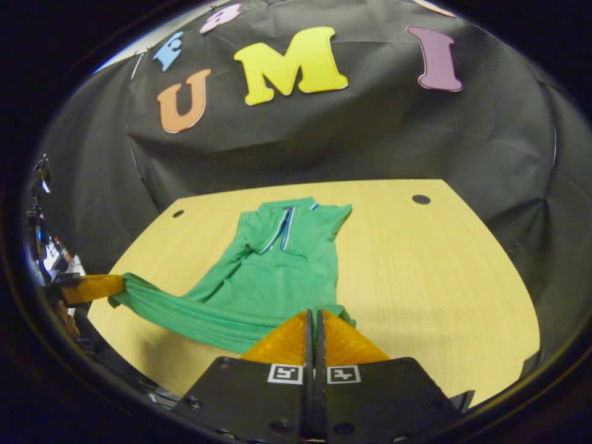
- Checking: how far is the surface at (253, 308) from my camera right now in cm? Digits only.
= 29.7
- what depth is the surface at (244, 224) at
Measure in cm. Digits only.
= 49.2
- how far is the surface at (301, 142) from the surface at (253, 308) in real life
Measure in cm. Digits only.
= 55.6
